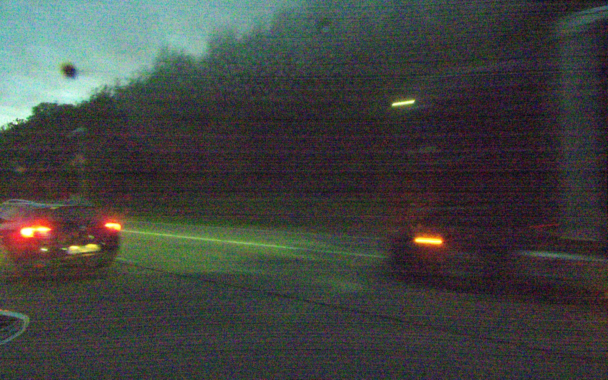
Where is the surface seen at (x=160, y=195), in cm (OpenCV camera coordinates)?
(-1602, -2, 3450)

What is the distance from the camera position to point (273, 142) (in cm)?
2717

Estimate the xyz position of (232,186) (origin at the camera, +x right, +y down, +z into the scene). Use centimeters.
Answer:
(-744, -98, 3227)

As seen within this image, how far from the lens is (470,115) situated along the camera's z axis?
16.5 feet

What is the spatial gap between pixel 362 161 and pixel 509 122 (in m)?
17.2

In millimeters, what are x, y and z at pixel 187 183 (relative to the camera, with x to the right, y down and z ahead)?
(-13498, -1339, 35893)

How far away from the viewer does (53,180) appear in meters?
53.4

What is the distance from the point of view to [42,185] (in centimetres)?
6106

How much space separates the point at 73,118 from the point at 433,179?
3220 inches

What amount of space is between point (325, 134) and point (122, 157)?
28.0 m

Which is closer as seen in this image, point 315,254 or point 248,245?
point 315,254

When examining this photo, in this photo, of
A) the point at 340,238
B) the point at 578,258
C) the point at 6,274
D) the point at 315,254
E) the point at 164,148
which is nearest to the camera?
the point at 578,258

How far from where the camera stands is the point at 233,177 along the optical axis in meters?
29.6

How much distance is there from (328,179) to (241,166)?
32.7 ft

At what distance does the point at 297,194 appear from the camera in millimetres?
23794

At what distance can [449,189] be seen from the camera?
5152 millimetres

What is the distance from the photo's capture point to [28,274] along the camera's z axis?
4.98m

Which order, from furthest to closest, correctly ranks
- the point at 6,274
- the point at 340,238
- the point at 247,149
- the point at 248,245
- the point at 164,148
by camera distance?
the point at 164,148 > the point at 247,149 > the point at 340,238 > the point at 248,245 > the point at 6,274

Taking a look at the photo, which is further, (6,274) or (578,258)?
(6,274)

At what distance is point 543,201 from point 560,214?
0.86 ft

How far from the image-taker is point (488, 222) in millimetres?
4817

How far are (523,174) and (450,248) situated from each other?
1.51 meters
